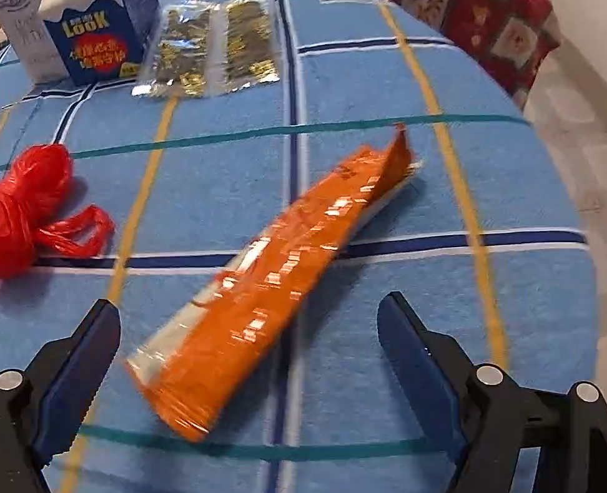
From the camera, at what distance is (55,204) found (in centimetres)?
17.4

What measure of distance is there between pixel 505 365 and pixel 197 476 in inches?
4.64

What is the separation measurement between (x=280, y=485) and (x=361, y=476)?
0.090ft

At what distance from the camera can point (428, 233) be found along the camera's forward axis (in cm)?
16.1

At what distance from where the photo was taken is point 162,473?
11.7 centimetres

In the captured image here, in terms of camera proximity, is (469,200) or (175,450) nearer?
(175,450)

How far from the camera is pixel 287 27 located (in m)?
0.252

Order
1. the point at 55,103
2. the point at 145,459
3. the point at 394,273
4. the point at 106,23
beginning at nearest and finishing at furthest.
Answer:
1. the point at 145,459
2. the point at 394,273
3. the point at 106,23
4. the point at 55,103

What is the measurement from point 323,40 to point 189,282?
18.9 cm

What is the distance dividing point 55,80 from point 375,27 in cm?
27.1

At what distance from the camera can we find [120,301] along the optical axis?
0.510ft

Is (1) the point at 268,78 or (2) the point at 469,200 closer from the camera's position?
(2) the point at 469,200

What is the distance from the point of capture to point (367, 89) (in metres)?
0.212

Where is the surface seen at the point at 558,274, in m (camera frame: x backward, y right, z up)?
(-0.144, 0.114, -0.016)

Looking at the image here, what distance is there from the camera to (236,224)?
17.3cm

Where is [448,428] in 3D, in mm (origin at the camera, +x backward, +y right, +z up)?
(-73, 33, -40)

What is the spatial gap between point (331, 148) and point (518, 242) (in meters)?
0.103

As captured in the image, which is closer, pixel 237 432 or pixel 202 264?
pixel 237 432

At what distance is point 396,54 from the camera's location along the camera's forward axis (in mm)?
227

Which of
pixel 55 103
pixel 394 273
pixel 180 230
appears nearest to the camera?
pixel 394 273

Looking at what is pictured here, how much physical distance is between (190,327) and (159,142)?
12.7cm

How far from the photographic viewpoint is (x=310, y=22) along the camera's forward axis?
0.827 feet

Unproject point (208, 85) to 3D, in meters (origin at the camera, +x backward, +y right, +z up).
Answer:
(-0.228, -0.060, 0.104)
